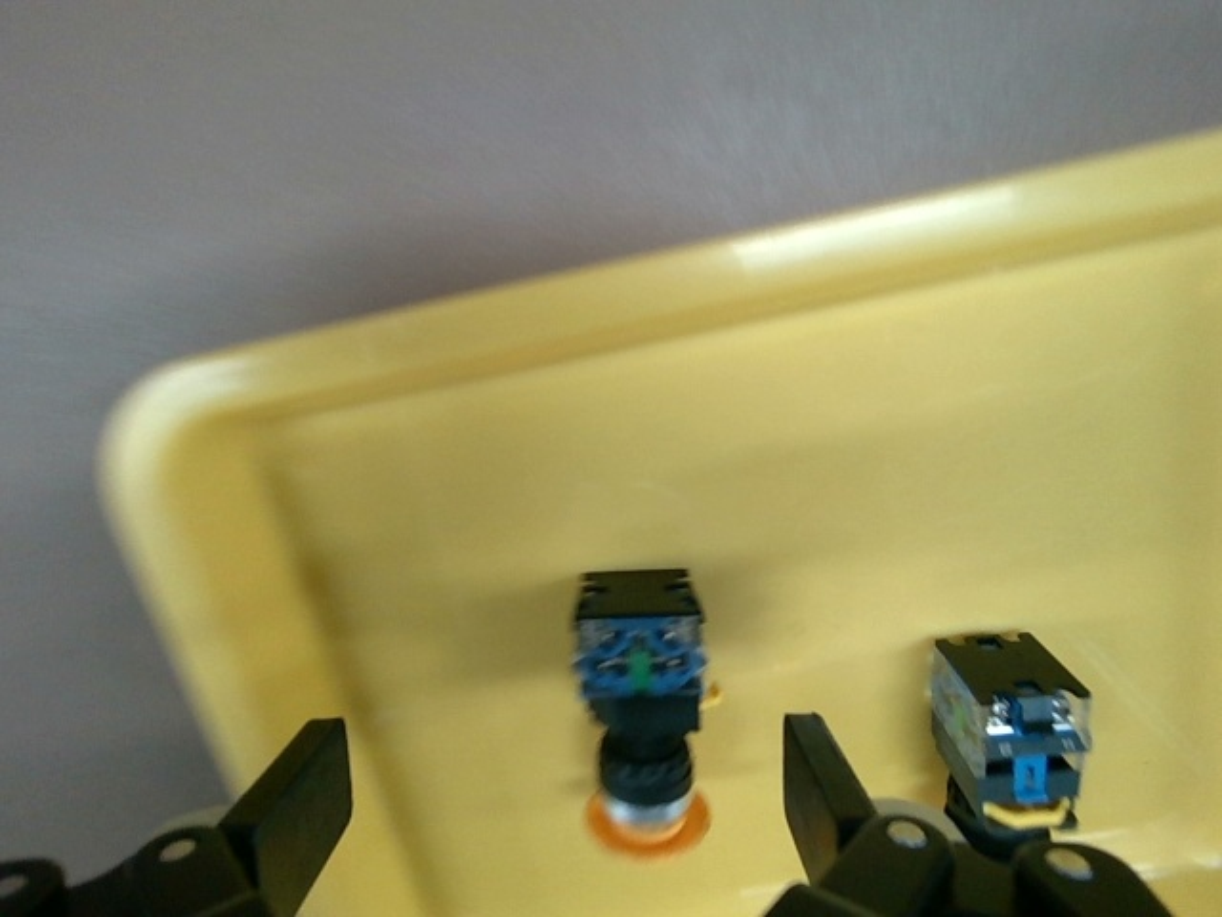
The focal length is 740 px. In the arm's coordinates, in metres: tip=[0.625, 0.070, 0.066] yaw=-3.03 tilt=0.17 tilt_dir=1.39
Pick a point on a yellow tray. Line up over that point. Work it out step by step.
Yellow tray: pixel (480, 329)
Where the gripper would land: (581, 641)
Gap right in the picture: about -0.022 m
Gap up in the picture: about 0.084 m
Picture right, in the arm's axes = (cos(yaw), sin(yaw)) = (cos(-3.03), sin(-3.03)) = (-0.994, -0.111)
Picture up, in the arm's axes = (-sin(yaw), cos(yaw)) = (0.111, -0.994)
Move = gap right * picture right + gap up * picture up = -0.022 * (-0.994, -0.111) + 0.084 * (0.111, -0.994) = (0.031, -0.081) m
New position = tip + move = (0.625, 0.070) + (0.031, -0.081) = (0.656, -0.011) m
Distance to move = sqrt(0.031^2 + (-0.081)^2) = 0.087 m
Lined up to begin with (within 0.02 m)? 0.087 >= 0.02, so no
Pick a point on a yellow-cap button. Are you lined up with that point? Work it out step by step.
Yellow-cap button: pixel (642, 700)
Where the gripper would land: (581, 641)
Gap right in the picture: about 0.017 m
Gap up in the picture: about -0.016 m
Picture right, in the arm's axes = (cos(yaw), sin(yaw)) = (cos(-3.03), sin(-3.03)) = (-0.994, -0.111)
Picture up, in the arm's axes = (-sin(yaw), cos(yaw)) = (0.111, -0.994)
Move = gap right * picture right + gap up * picture up = 0.017 * (-0.994, -0.111) + (-0.016) * (0.111, -0.994) = (-0.019, 0.014) m
New position = tip + move = (0.625, 0.070) + (-0.019, 0.014) = (0.606, 0.084) m
Distance to move = sqrt((-0.019)^2 + 0.014^2) = 0.024 m
Lined up (within 0.02 m)? 0.024 >= 0.02, so no
